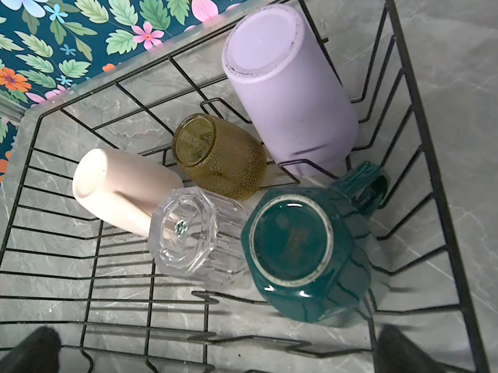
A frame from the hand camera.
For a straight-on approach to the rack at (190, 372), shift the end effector 2.1 centimetres to the left and 24.3 centimetres down.
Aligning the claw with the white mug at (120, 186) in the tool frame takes 8.6 centimetres to the left and 7.4 centimetres down.
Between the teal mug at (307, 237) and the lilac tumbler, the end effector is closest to the teal mug.
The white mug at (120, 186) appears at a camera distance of 31.0 centimetres.
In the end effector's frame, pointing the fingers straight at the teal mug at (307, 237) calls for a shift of 5.2 centimetres to the right and 2.4 centimetres down.
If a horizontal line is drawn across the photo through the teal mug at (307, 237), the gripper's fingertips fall below it.
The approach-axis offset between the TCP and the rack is 13.8 centimetres.
